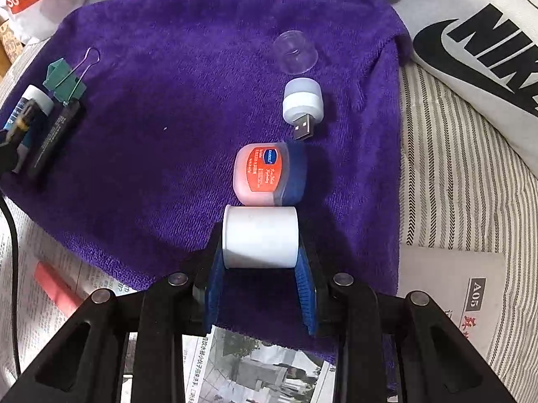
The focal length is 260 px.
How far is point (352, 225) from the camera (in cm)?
11.7
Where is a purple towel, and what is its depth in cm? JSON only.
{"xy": [187, 84], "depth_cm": 17.2}
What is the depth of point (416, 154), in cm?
14.6
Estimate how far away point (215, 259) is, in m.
0.090
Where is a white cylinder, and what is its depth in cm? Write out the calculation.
Location: (258, 236)
Edges: (223, 237), (298, 237)
Apparent size = 298 - 223 = 75 px
True size ≈ 3.1 cm
Depth = focal length · true size / apparent size = 260 · 3.1 / 75 = 10.7 cm
